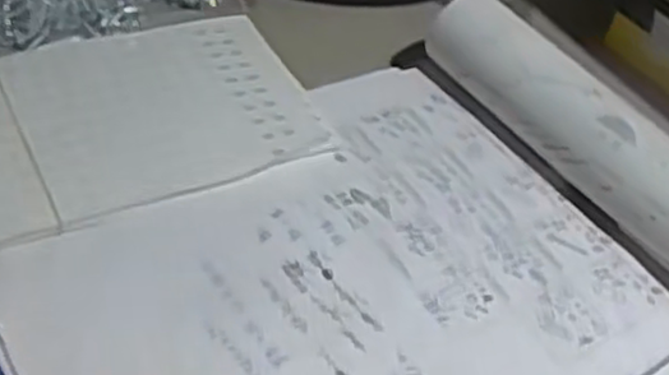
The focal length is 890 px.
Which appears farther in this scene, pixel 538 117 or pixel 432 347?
pixel 538 117

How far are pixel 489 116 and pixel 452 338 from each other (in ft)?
0.460

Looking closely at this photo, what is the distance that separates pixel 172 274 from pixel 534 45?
224 millimetres

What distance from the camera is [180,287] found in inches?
15.47

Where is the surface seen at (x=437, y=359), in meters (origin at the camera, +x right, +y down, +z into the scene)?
(0.044, 0.073, 0.377)

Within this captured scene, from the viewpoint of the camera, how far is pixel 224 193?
432 mm

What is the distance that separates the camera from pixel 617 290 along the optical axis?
40.9 cm

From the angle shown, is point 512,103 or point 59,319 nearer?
point 59,319

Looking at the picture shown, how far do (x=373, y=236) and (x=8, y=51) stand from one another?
0.757 feet

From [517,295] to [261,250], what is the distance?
0.392 feet

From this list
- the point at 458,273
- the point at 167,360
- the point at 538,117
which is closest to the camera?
the point at 167,360

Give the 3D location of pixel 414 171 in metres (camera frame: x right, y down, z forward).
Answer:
(0.041, -0.008, 0.454)

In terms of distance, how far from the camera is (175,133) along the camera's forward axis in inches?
17.96

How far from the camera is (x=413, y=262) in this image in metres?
0.413

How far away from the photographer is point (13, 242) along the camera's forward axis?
0.398 metres

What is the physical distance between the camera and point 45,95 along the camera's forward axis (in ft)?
1.538

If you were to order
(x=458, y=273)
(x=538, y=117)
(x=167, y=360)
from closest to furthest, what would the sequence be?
(x=167, y=360)
(x=458, y=273)
(x=538, y=117)

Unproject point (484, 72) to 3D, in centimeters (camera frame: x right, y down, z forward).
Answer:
(8.2, -6.3, 47.8)

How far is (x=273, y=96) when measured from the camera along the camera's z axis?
481mm

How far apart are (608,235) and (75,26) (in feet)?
1.037

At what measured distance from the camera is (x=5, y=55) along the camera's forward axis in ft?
1.617

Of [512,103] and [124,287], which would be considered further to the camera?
[512,103]
